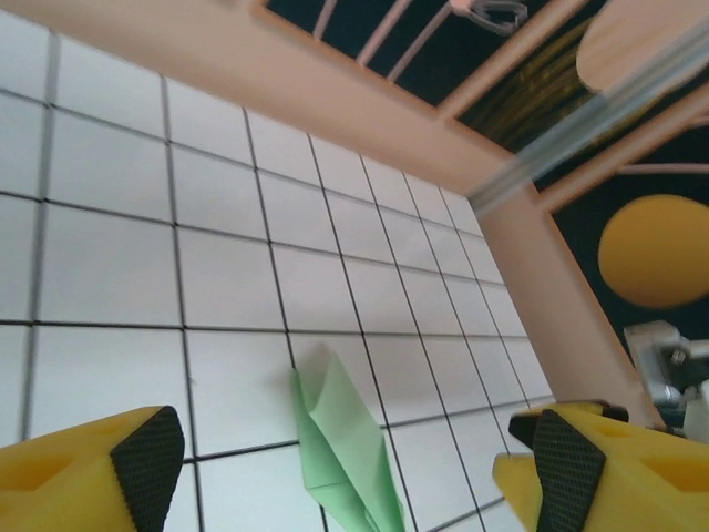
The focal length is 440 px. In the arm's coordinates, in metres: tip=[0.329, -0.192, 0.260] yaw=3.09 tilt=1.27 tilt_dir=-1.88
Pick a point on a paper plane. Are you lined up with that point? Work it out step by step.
Paper plane: pixel (338, 438)
Going straight down, the gripper lands: below the image
Gap right in the image ≈ 0.181 m
Gap up in the image ≈ 0.108 m
Image right, in the arm's axes = (cos(yaw), sin(yaw)) = (cos(3.09), sin(3.09)) = (-0.999, 0.052)
Image up, in the arm's axes = (-sin(yaw), cos(yaw)) = (-0.052, -0.999)
Move = gap right × image right + gap up × image up = 0.181 × (-0.999, 0.052) + 0.108 × (-0.052, -0.999) = (-0.186, -0.098) m
Target = tip + move = (0.329, -0.192) + (-0.186, -0.098) = (0.143, -0.290) m
Distance to move = √((-0.186)² + (-0.098)²) = 0.210 m
Lined up (within 0.02 m)? 0.210 ≥ 0.02, so no
